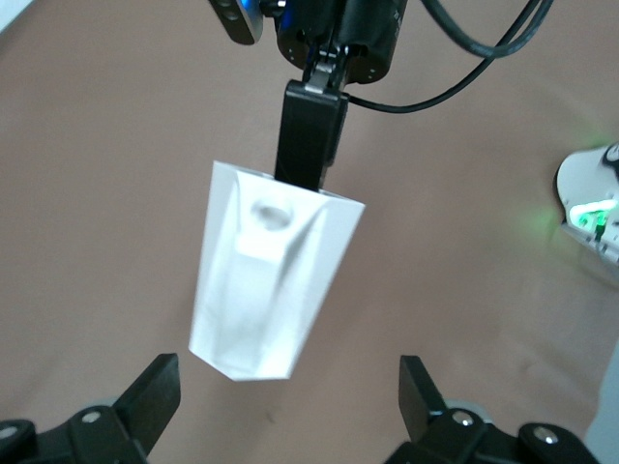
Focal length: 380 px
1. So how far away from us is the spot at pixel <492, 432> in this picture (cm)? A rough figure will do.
~10 centimetres
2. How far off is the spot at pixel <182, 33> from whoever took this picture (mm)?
~635 millimetres
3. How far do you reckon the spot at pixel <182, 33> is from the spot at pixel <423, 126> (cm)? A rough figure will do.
~46 centimetres
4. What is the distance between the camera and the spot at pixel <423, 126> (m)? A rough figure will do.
~0.70 metres
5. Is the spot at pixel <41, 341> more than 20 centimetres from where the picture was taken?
yes
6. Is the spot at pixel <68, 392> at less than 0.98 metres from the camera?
yes
